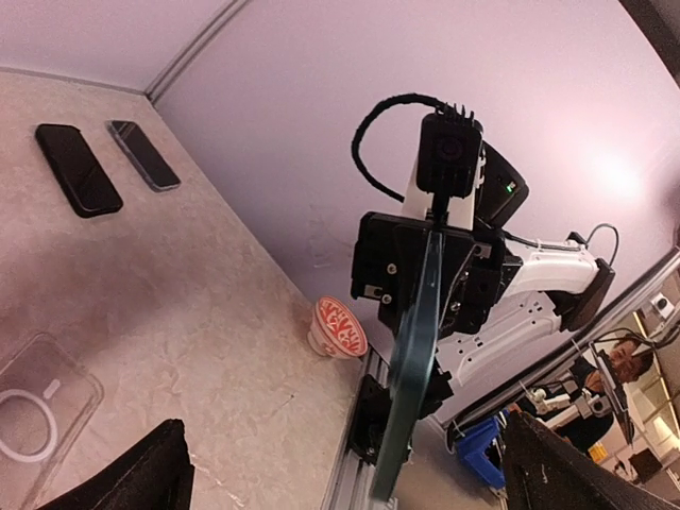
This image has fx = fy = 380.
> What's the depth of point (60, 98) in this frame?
41.7 cm or so.
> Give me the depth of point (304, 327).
Depth: 61.3 cm.
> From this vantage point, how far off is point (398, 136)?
Depth: 67.4 cm.
